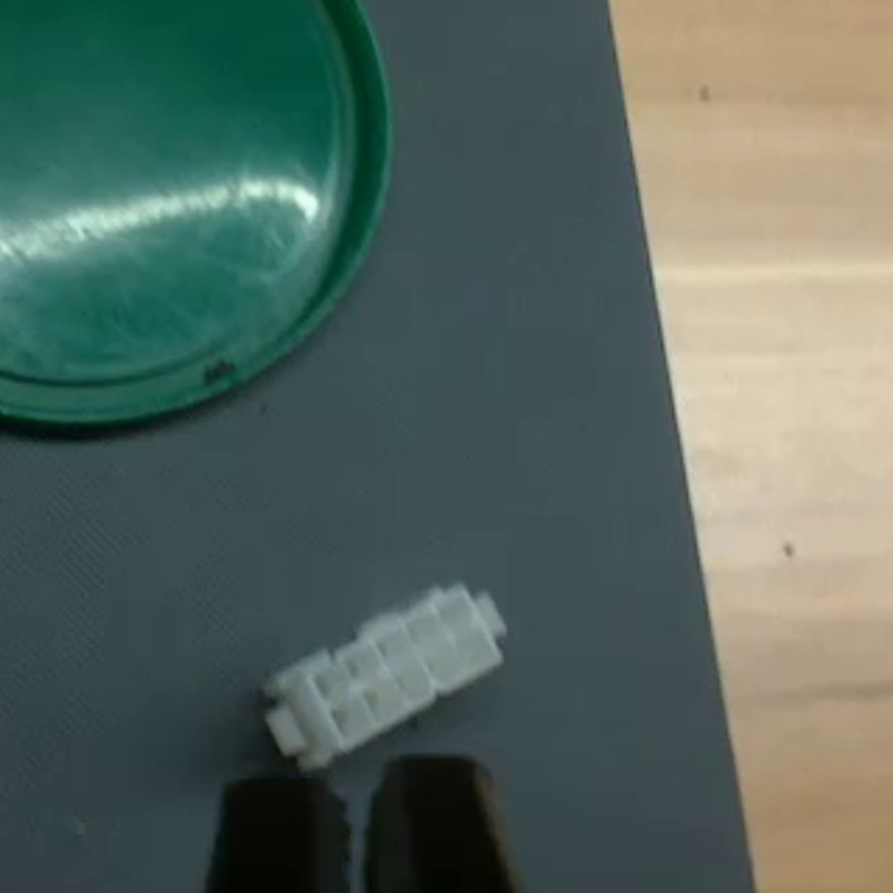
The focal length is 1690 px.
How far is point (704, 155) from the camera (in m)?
0.254
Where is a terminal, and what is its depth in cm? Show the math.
Location: (387, 670)
Edges: (272, 736), (496, 611)
Size in pixels = √((496 − 272)² + (736 − 611)²) = 257 px
Real size ≈ 3.1 cm
Depth = focal length × real size / size in pixels = 1690 × 3.1 / 257 = 20.4 cm
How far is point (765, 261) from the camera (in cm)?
25.0
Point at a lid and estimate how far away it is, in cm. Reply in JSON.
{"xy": [71, 116], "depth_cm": 23.3}
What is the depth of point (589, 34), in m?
0.256
